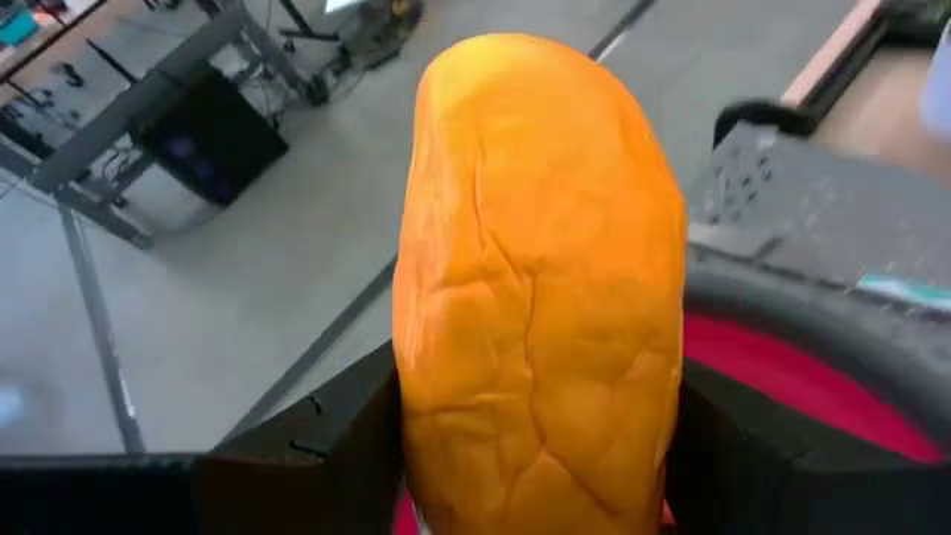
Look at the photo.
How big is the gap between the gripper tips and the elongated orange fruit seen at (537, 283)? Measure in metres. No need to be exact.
0.04 metres
